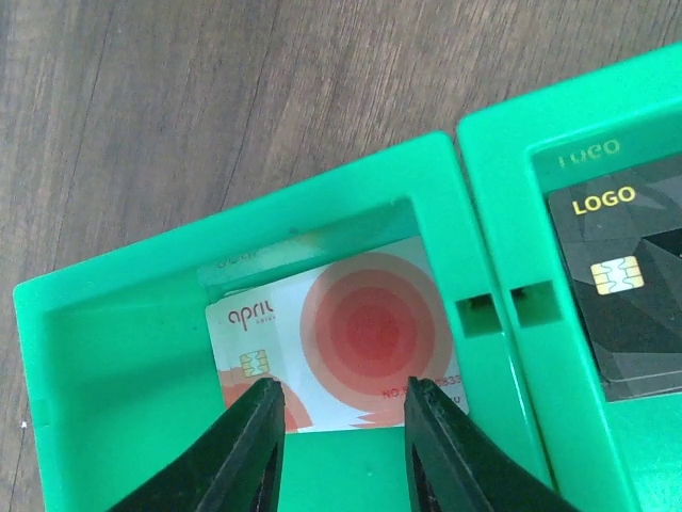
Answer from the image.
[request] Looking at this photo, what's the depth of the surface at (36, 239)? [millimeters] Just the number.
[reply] 223
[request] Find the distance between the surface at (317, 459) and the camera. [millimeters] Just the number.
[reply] 160
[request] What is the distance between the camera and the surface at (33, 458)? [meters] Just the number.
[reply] 0.22
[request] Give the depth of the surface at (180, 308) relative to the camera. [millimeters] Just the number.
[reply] 150
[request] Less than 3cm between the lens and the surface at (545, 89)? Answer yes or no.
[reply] No.
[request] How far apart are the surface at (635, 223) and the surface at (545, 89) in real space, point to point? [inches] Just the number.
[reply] 2
